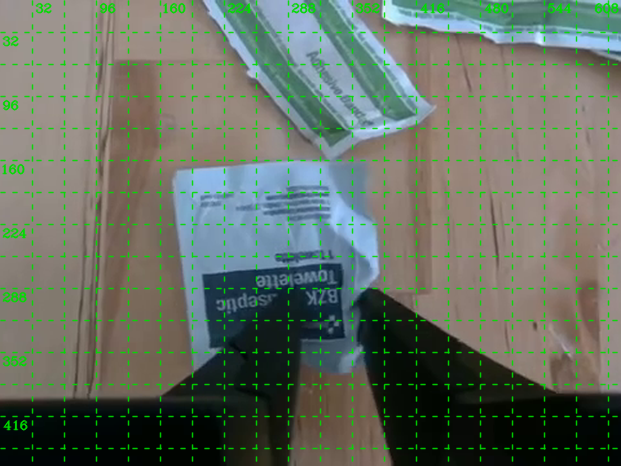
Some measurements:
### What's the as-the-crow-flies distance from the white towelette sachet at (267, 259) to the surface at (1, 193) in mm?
55 millimetres.

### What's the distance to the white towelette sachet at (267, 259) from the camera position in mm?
80 millimetres.

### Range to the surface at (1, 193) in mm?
81 millimetres.

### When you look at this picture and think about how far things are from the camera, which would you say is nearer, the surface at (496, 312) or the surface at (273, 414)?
The surface at (273, 414).

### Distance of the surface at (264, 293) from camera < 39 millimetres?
No.

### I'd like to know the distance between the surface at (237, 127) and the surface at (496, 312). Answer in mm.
63 millimetres.

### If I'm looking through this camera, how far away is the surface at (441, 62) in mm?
86 millimetres.

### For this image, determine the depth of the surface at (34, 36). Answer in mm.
83 millimetres.

